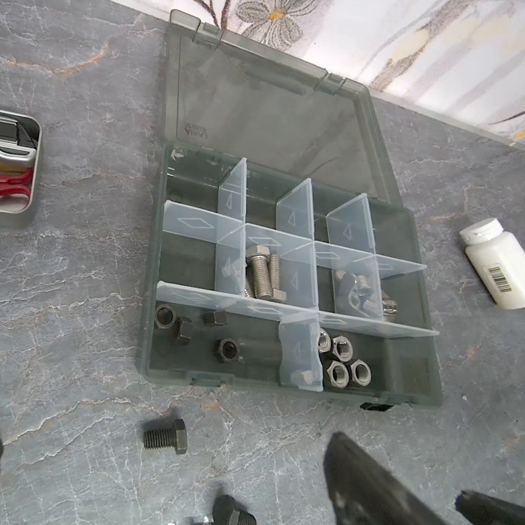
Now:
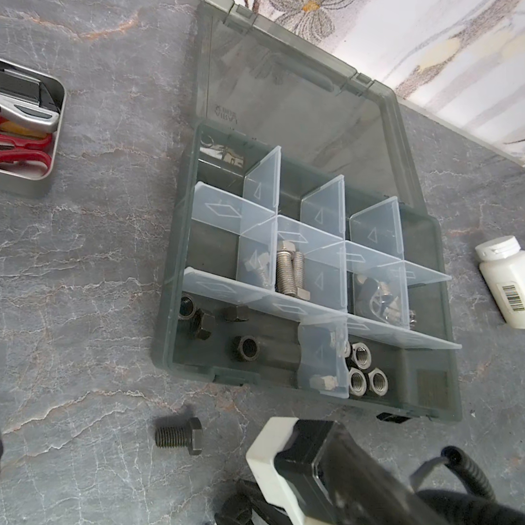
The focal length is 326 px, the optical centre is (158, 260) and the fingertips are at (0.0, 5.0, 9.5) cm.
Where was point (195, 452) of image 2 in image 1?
[181, 452]
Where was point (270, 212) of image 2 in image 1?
[239, 222]
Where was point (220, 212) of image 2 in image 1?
[193, 225]
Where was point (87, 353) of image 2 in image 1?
[75, 367]
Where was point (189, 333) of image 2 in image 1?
[171, 340]
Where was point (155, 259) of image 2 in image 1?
[136, 274]
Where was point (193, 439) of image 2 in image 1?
[178, 439]
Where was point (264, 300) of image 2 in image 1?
[239, 304]
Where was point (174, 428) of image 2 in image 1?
[160, 430]
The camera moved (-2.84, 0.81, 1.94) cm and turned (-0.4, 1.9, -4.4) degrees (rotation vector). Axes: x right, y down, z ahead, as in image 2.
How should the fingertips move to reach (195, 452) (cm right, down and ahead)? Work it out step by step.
Match in image 1: (181, 452)
Lens distortion: small
Without the rotation = (181, 452) rotated by (0.4, -1.9, 4.4) degrees = (155, 450)
Parallax in x = 155 − 195 = -40 px
Pixels from centre = 155 − 158 = -3 px
Depth = (focal length × move right − pixels from centre × move ahead) / parallax = (326 × (-2.84) − (-3) × 1.94) / (-40) = (-925.84 − (-5.82)) / (-40) = -920.02 / (-40) = 23.0 cm
Right of the camera ≈ 2.6 cm
Down from the camera ≈ 12.7 cm
Offset = (right, down, depth) − fingertips = (2.6, 12.7, 23.0) − (0.0, 5.0, 9.5) = (2.6, 7.7, 13.5) cm
If I closed now, would that point be between the fingertips? no
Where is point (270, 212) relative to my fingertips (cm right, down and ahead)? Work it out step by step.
Match in image 1: (239, 222)
Lens distortion: small
Without the rotation = (239, 222) rotated by (0.4, -1.9, 4.4) degrees = (230, 226)
Parallax in x = 230 − 270 = -40 px
Pixels from centre = 230 − 158 = 72 px
Depth = (focal length × move right − pixels from centre × move ahead) / parallax = (326 × (-2.84) − 72 × 1.94) / (-40) = (-925.84 − 139.68) / (-40) = -1065.52 / (-40) = 26.6 cm
Right of the camera ≈ 9.1 cm
Down from the camera ≈ -3.7 cm
Offset = (right, down, depth) − fingertips = (9.1, -3.7, 26.6) − (0.0, 5.0, 9.5) = (9.1, -8.7, 17.1) cm
If I closed now, would that point be between the fingertips? no
